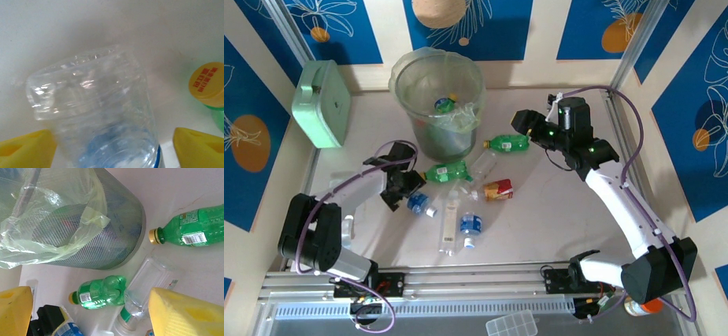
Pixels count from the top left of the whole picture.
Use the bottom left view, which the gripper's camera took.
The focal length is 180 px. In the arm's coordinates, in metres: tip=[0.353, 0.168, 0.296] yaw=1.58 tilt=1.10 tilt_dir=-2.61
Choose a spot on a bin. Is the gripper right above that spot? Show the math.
Bin: at (93, 211)
Going straight down, the gripper lands at: (219, 307)
Offset right in the image ≈ -0.094 m
Offset up in the image ≈ 0.130 m
Image right, in the arm's axes = (cos(yaw), sin(yaw)) = (cos(1.58), sin(1.58)) = (-0.009, 1.000)
Image up, in the arm's axes = (-sin(yaw), cos(yaw)) = (-1.000, -0.009)
Move = offset right * image right + offset up * image up = -0.094 * (-0.009, 1.000) + 0.130 * (-1.000, -0.009) = (-0.129, -0.095) m
Target = tip + move = (0.353, 0.168) + (-0.129, -0.095) = (0.224, 0.073) m
Length of the move = sqrt((-0.129)^2 + (-0.095)^2) = 0.160 m
Lined up (within 0.02 m)? 0.160 >= 0.02, so no
